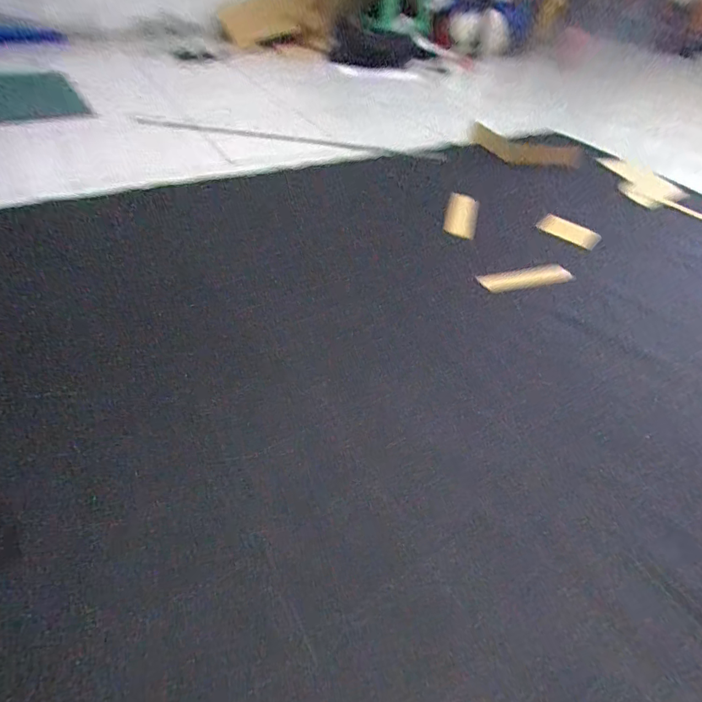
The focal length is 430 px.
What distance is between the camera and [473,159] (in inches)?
50.19

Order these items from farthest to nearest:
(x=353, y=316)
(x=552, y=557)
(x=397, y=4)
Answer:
(x=397, y=4) → (x=353, y=316) → (x=552, y=557)

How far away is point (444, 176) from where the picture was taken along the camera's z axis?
130.8 cm

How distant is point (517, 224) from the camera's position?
1.35 m

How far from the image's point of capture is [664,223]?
1264 millimetres

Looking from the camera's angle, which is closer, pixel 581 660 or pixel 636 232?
pixel 581 660

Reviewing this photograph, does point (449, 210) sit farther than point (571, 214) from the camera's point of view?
No

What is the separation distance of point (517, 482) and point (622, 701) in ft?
0.80

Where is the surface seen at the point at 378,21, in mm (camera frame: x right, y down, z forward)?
(134, -1614, 2106)

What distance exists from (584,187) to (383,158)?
620 millimetres

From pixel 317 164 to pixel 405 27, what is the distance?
145.5 centimetres

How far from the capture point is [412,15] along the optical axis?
7.090ft

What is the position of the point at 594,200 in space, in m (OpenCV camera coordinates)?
(0.741, -0.459, 1.310)

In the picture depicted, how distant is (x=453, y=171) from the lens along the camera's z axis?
132.0 cm

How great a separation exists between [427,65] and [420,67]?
0.267 ft

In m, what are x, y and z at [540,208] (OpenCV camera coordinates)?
(0.585, -0.439, 1.326)

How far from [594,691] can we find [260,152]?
1.58m

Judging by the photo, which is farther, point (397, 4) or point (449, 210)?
point (397, 4)

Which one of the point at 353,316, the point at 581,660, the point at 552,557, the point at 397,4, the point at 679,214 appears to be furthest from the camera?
the point at 397,4

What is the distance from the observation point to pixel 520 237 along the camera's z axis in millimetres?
1362

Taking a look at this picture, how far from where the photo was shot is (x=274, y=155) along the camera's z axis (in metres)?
1.52

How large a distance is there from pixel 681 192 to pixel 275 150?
126.5cm

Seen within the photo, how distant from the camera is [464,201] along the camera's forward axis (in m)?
1.13
